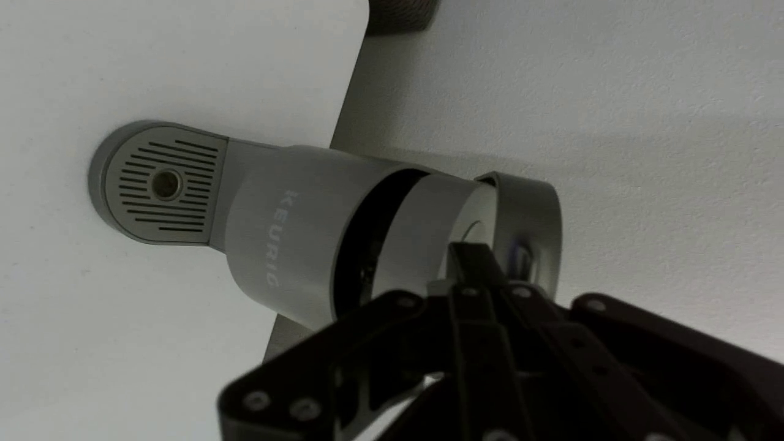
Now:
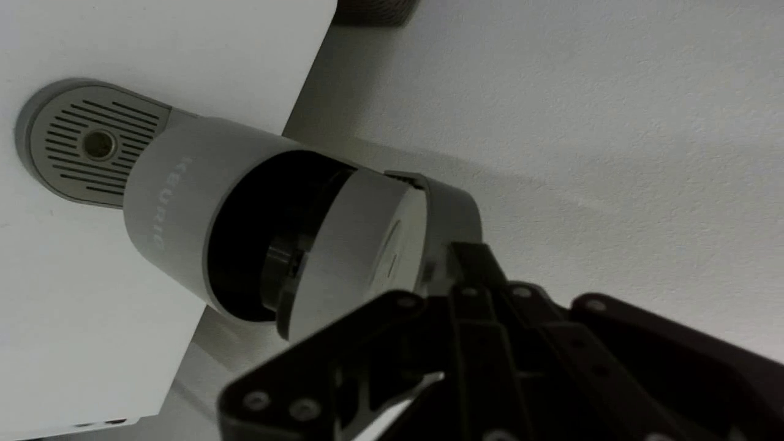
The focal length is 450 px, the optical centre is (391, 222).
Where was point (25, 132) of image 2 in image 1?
[100, 181]
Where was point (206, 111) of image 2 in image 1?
[259, 138]
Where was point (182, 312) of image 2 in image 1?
[251, 340]
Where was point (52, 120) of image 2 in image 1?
[124, 166]
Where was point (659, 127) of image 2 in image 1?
[716, 100]
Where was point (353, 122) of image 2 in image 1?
[386, 131]
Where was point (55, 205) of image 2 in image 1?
[130, 249]
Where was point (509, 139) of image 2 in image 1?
[554, 131]
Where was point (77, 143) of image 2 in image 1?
[147, 186]
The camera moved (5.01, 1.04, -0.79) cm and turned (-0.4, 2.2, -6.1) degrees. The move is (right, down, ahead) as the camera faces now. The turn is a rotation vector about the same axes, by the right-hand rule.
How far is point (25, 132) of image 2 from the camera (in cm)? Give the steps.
In image 1: (100, 181)
Lens distortion: small
Corrected for the turn = (100, 181) rotated by (0.4, -2.2, 6.1) degrees = (81, 144)
Parallax in x = 81 - 25 = 56 px
Pixels from centre = 81 - 391 = -310 px
Depth = (focal length * move right - pixels from centre * move ahead) / parallax = (450 * 5.01 - (-310) * (-0.79)) / 56 = (2254.5 - 244.9) / 56 = 2009.6 / 56 = 35.9 cm
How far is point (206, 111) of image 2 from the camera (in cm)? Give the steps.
In image 1: (259, 138)
Lens distortion: small
Corrected for the turn = (259, 138) rotated by (0.4, -2.2, 6.1) degrees = (250, 119)
Parallax in x = 250 - 206 = 44 px
Pixels from centre = 250 - 391 = -141 px
Depth = (focal length * move right - pixels from centre * move ahead) / parallax = (450 * 5.01 - (-141) * (-0.79)) / 44 = (2254.5 - 111.39) / 44 = 2143.11 / 44 = 48.7 cm
